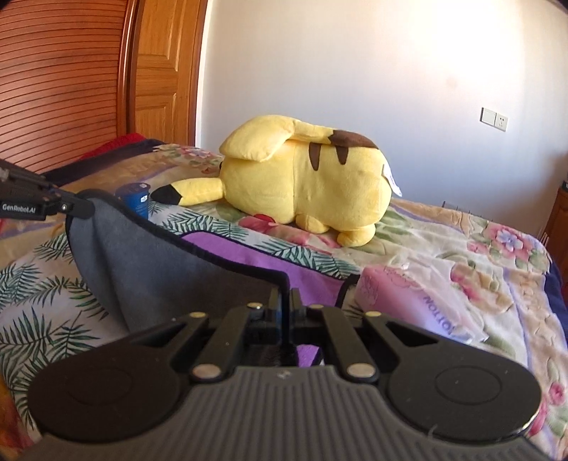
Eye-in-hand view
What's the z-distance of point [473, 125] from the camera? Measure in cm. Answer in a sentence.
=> Point [473, 125] appears at a camera distance of 101.9 cm.
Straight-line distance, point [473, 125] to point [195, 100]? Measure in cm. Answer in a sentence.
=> distance from point [473, 125] to point [195, 100] is roughly 173.4 cm
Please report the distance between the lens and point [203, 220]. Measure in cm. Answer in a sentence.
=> The distance between the camera and point [203, 220] comes out to 47.5 cm.
